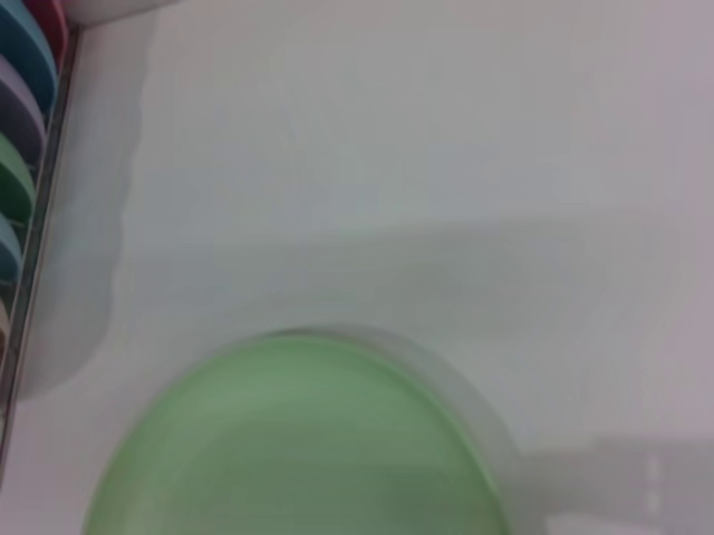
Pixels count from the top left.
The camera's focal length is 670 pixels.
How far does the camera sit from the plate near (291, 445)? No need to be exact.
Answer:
289 mm
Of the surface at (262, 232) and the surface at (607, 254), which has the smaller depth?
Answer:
The surface at (607, 254)
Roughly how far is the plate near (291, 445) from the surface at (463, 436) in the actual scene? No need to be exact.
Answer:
75 mm
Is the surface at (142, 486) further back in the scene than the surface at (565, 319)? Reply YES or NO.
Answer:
YES
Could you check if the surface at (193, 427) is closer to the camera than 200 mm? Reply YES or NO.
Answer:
NO
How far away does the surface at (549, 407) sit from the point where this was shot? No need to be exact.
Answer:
257 mm
